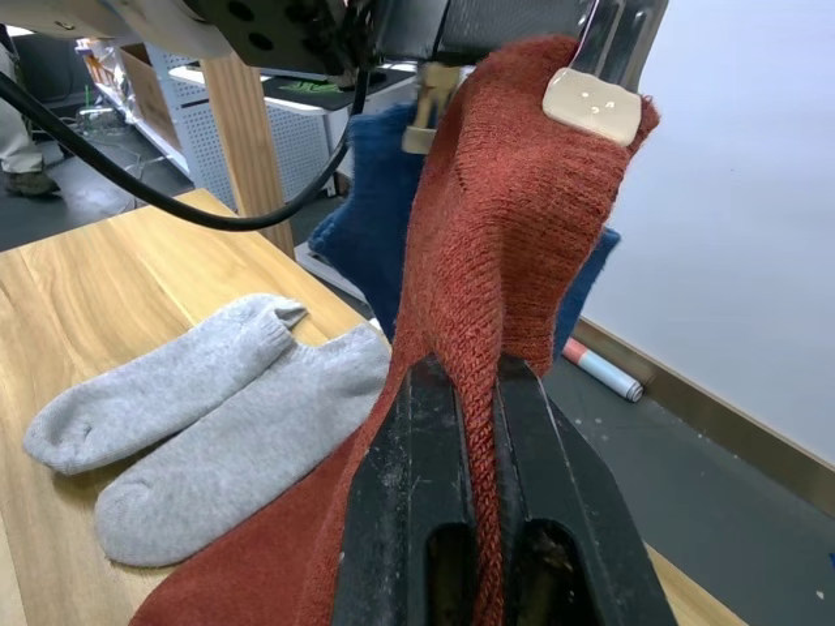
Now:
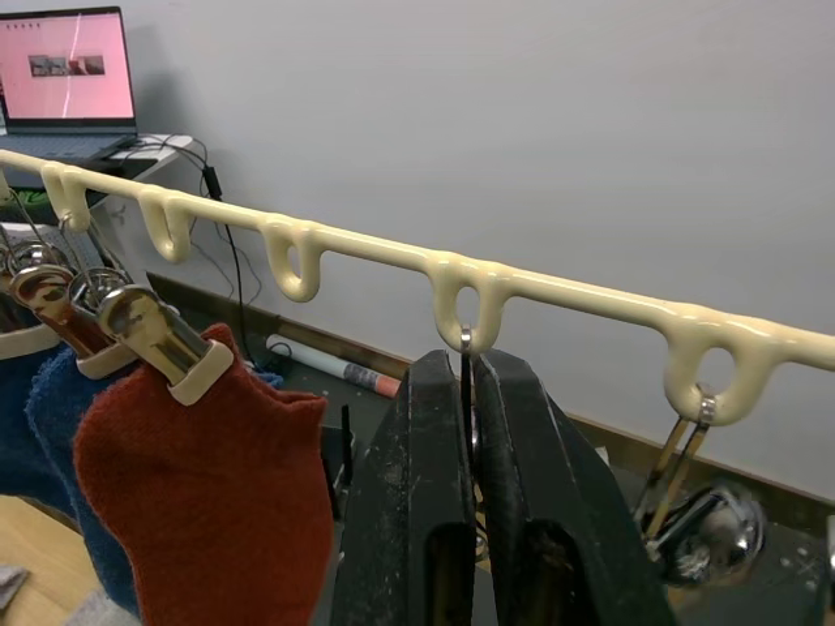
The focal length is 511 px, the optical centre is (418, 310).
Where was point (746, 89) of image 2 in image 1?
out of view
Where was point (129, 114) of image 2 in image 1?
hidden
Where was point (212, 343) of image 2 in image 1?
moved
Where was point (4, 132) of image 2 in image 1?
hidden
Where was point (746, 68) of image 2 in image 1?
out of view
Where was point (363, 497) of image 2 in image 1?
on the gripper
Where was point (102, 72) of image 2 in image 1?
out of view
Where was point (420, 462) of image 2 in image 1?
on the gripper
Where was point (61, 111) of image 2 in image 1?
hidden
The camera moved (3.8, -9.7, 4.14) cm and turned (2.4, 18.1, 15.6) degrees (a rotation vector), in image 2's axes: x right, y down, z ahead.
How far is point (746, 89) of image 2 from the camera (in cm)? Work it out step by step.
In image 1: out of view, so can't triangulate
Depth by eye: about 66.8 cm
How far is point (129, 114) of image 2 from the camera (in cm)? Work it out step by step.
In image 1: hidden, so can't triangulate
Depth by eye: about 100.8 cm
